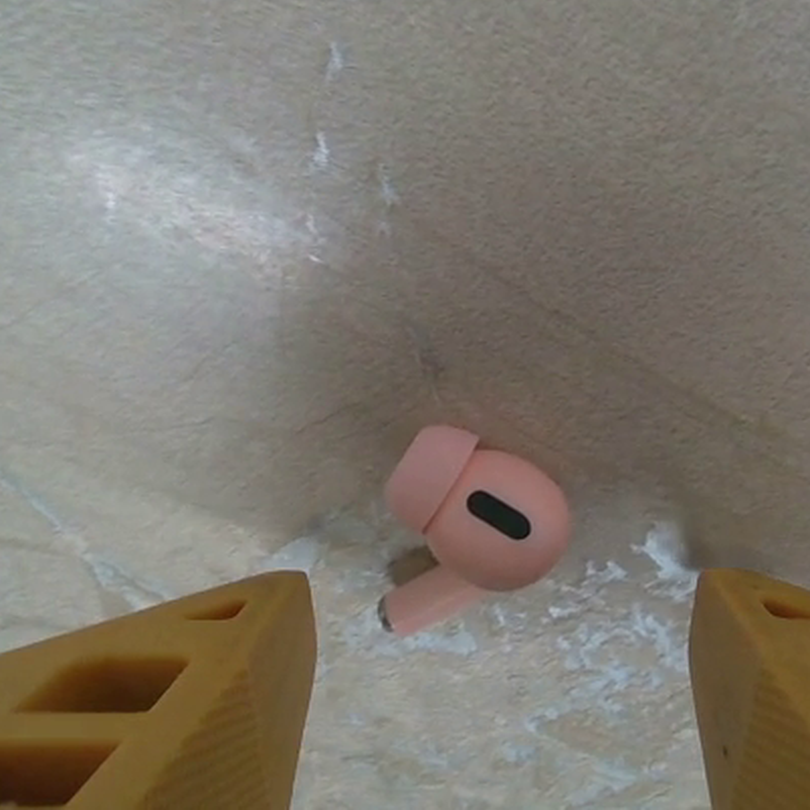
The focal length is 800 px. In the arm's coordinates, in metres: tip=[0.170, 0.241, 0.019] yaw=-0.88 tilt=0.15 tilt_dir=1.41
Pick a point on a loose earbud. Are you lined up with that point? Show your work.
Loose earbud: at (479, 524)
Where the gripper would land: (504, 607)
Error right in the image: about -0.003 m
Error up in the image: about 0.012 m
Image right, in the arm's axes = (cos(yaw), sin(yaw)) = (cos(-0.88), sin(-0.88)) = (0.637, -0.771)
Image up, in the arm's axes = (-sin(yaw), cos(yaw)) = (0.771, 0.637)
Move = error right * image right + error up * image up = -0.003 * (0.637, -0.771) + 0.012 * (0.771, 0.637) = (0.007, 0.010) m
Target = tip + move = (0.170, 0.241) + (0.007, 0.010) = (0.177, 0.251) m
Distance to move = sqrt(0.007^2 + 0.010^2) = 0.012 m
Lined up (within 0.02 m)? 0.012 < 0.02, so yes
